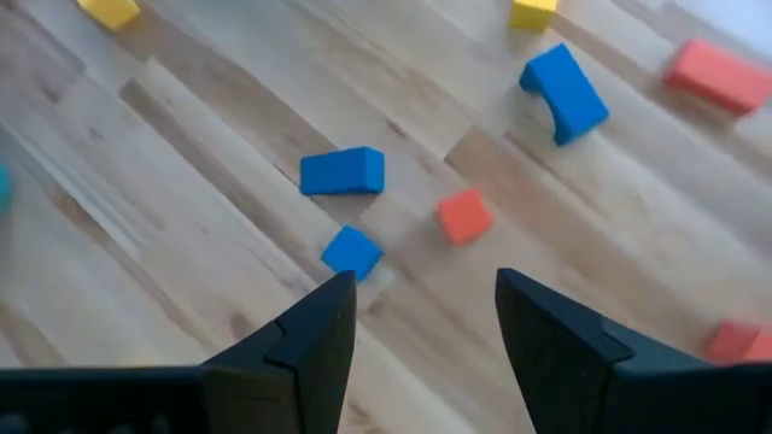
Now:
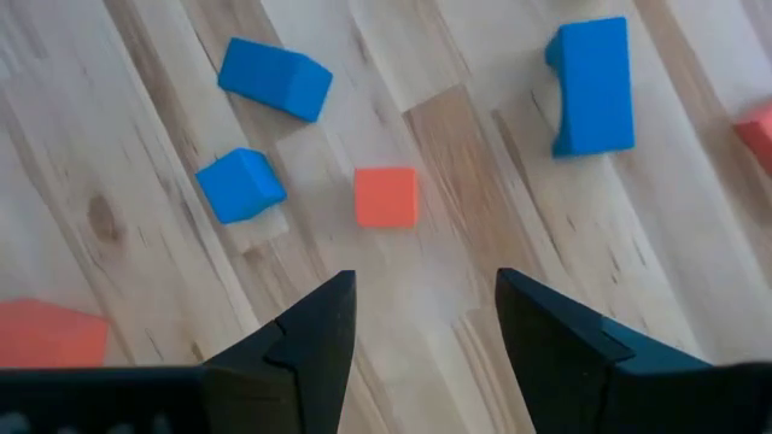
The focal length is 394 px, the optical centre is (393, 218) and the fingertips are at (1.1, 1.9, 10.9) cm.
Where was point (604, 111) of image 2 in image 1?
[581, 101]
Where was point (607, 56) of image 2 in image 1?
[566, 68]
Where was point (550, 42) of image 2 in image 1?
[521, 76]
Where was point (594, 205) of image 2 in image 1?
[603, 166]
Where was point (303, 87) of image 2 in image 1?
[367, 169]
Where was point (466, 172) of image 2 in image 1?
[504, 180]
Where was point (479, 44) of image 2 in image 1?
[476, 94]
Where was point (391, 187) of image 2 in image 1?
[466, 206]
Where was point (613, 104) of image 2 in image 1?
[584, 94]
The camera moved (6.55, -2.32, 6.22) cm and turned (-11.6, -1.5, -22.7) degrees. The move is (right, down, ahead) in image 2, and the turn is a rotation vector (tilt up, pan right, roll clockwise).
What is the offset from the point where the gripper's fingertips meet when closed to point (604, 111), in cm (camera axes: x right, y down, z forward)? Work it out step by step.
In image 1: (581, 101)
Lens distortion: small
Without the rotation = (581, 101) rotated by (11.6, 1.5, 22.7) degrees = (656, 101)
Parallax in x = 656 - 604 = 52 px
Pixels from centre = 656 - 393 = 263 px
Depth = (focal length × move right - pixels from centre × move ahead) / parallax = (394 × 6.55 - 263 × 6.22) / 52 = (2580.7 - 1635.86) / 52 = 944.84 / 52 = 18.2 cm
Right of the camera = (x - centre x) × depth / focal length = (604 - 393) × 18.2 / 394 = 9.7 cm
Down from the camera = (y - centre y) × depth / focal length = (111 - 218) × 18.2 / 394 = -4.9 cm
From the fingertips = (right, down, depth) - fingertips = (9.7, -4.9, 18.2) - (1.1, 1.9, 10.9) = (8.6, -6.8, 7.3) cm
Is that point where the fingertips would close? no
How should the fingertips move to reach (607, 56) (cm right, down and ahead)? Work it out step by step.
In image 1: (566, 68)
Lens distortion: small
Without the rotation = (566, 68) rotated by (11.6, 1.5, 22.7) degrees = (659, 60)
Parallax in x = 659 - 607 = 52 px
Pixels from centre = 659 - 393 = 266 px
Depth = (focal length × move right - pixels from centre × move ahead) / parallax = (394 × 6.55 - 266 × 6.22) / 52 = (2580.7 - 1654.52) / 52 = 926.18 / 52 = 17.8 cm
Right of the camera ≈ 9.7 cm
Down from the camera ≈ -7.5 cm
From the fingertips = (right, down, depth) - fingertips = (9.7, -7.5, 17.8) - (1.1, 1.9, 10.9) = (8.6, -9.4, 6.9) cm
Is that point where the fingertips would close? no
